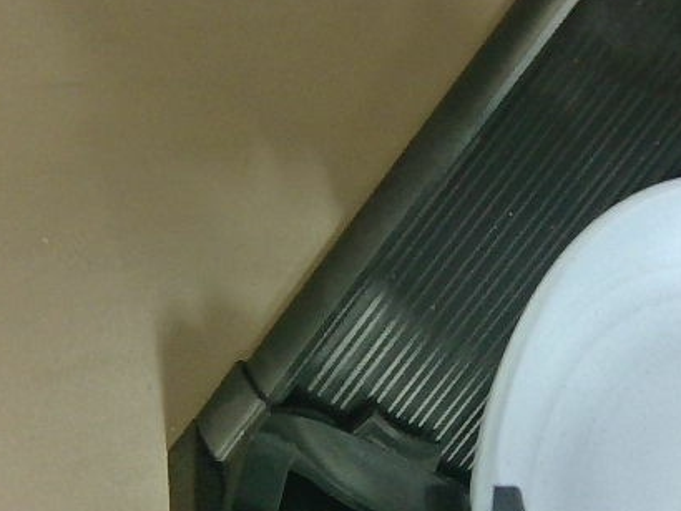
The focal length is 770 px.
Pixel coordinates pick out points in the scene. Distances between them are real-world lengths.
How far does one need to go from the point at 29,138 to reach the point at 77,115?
1.4cm

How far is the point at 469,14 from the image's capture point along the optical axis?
0.221 meters

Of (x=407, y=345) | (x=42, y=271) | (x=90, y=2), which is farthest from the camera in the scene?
(x=407, y=345)

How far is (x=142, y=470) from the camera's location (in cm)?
25.3

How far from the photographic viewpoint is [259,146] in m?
0.222

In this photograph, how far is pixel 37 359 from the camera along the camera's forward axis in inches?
9.10

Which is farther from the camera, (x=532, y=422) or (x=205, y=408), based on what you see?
(x=205, y=408)

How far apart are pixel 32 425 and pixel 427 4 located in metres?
0.170

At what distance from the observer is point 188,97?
0.698ft

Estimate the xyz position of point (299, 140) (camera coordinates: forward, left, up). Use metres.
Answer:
(0.224, 0.012, 0.033)

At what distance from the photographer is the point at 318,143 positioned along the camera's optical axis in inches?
8.86

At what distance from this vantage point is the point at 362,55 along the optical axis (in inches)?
8.61

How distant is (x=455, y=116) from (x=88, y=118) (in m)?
0.099

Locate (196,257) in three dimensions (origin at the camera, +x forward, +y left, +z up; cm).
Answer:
(23.0, 4.2, -0.1)

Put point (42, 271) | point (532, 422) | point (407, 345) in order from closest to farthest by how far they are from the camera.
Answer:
point (532, 422) < point (42, 271) < point (407, 345)

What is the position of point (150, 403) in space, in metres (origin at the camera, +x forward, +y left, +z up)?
(0.245, 0.059, -0.046)

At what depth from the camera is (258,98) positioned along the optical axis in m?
0.217

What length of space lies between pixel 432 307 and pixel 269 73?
0.087 meters

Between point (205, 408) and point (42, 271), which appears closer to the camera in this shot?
point (42, 271)

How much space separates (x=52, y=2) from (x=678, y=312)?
17.5cm

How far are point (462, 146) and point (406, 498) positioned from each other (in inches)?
4.63

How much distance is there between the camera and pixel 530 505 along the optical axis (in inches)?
6.83
